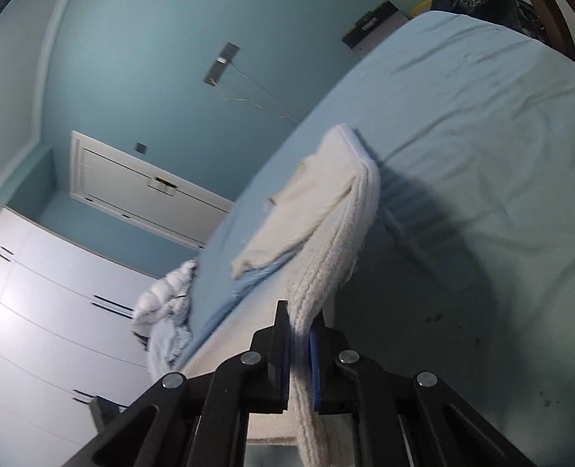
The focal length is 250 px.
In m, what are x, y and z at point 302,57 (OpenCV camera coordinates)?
(0.076, -1.049, 1.233)

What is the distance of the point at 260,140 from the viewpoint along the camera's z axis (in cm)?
170.4

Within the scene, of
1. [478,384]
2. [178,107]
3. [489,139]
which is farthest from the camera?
[178,107]

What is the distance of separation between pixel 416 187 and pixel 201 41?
1628mm

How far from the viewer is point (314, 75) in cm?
132.3

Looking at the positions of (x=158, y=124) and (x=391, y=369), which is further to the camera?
(x=158, y=124)

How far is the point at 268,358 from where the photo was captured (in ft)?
0.249

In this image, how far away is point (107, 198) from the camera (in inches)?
79.83

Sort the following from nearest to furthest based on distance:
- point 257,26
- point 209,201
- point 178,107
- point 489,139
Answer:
point 489,139 → point 257,26 → point 178,107 → point 209,201

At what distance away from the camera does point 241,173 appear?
1932 mm

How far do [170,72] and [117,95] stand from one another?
48.1 cm

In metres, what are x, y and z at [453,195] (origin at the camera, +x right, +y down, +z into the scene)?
(0.096, -0.023, 0.122)

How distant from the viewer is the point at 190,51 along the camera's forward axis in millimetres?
1178

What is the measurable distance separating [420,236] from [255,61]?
61.41 inches

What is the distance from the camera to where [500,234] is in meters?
0.091

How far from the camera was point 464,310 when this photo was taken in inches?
3.85

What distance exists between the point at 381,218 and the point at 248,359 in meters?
0.136

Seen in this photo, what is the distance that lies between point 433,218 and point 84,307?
1.880 metres

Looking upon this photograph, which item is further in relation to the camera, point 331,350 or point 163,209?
point 163,209

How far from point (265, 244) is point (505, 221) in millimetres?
263

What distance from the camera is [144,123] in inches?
60.87

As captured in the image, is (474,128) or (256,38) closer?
(474,128)

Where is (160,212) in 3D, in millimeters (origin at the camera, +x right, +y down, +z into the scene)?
(-1230, -211, 2214)
